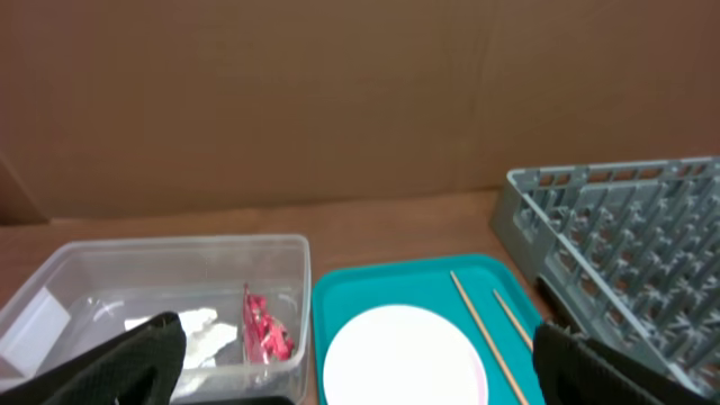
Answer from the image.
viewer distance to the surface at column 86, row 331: 466 mm
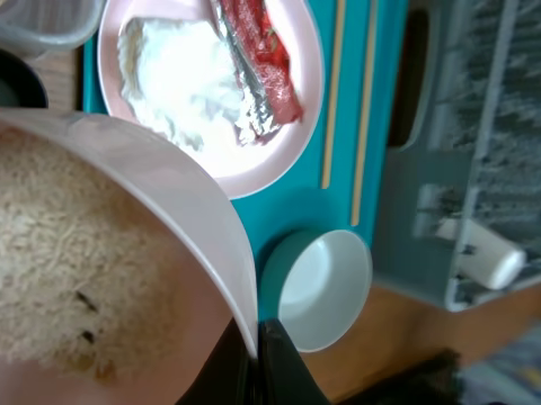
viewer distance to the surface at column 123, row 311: 116 mm
